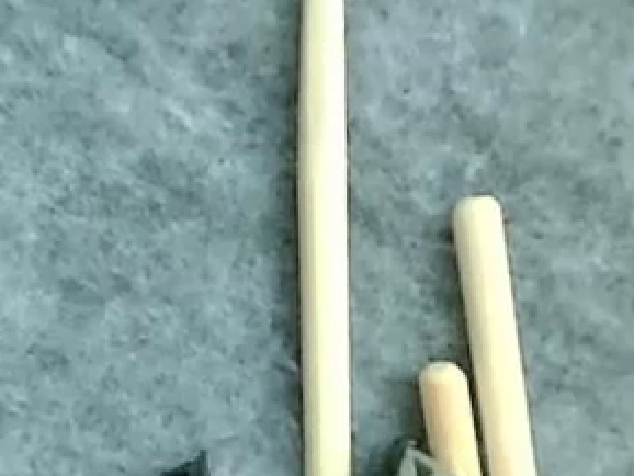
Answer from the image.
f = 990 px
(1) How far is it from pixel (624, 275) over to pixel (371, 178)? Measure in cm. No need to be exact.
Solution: About 3 cm.
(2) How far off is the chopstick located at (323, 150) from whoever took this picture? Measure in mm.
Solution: About 115 mm.
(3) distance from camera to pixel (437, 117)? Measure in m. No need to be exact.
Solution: About 0.12 m.
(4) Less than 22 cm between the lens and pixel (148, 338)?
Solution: Yes.
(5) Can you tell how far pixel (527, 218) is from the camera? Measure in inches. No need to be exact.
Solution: About 5 in.
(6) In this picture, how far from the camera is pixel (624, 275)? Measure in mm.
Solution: About 123 mm.
